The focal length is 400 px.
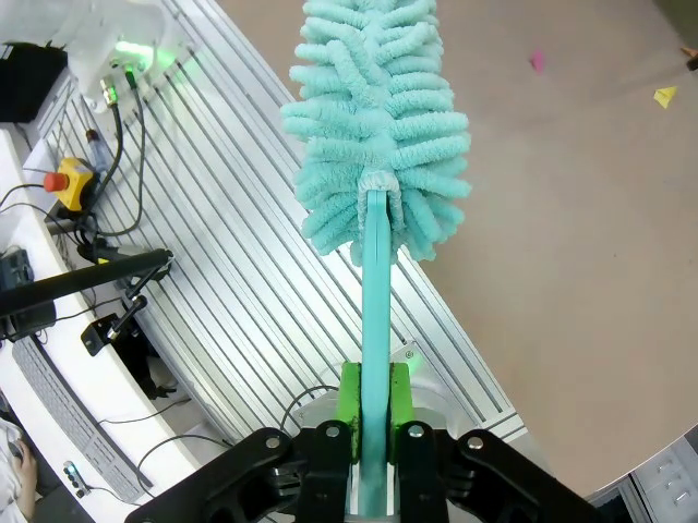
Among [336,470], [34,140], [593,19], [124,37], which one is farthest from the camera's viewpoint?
[34,140]

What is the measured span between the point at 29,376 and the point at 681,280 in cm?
113.2

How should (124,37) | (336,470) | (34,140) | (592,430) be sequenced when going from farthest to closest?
(34,140) > (124,37) > (592,430) > (336,470)

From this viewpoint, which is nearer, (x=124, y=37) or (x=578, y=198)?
(x=578, y=198)

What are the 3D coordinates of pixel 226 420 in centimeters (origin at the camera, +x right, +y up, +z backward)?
(-22.5, -27.5, -66.5)

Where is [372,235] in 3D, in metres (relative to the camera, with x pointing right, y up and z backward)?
(0.008, 0.011, -0.127)

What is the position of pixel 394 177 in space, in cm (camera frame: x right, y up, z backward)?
(1.6, 3.2, -13.2)

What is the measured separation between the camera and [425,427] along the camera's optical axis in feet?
0.341

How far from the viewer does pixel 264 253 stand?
0.576 metres

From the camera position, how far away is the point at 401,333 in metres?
0.553

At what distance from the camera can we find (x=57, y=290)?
31.3cm

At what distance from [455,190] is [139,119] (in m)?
0.638

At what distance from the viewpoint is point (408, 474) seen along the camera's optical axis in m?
0.088

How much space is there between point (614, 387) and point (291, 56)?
1.679 ft

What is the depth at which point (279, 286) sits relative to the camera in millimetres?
580

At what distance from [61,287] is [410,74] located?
14.58 inches

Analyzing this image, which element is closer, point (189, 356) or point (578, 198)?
point (578, 198)

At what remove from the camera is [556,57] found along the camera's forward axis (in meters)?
0.312

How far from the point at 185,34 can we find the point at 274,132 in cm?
25.0

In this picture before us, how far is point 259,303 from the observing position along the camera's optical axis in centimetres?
59.5

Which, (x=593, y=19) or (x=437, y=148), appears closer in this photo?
(x=437, y=148)

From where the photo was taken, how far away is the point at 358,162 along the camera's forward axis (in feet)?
0.434

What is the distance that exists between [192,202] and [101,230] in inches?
9.13
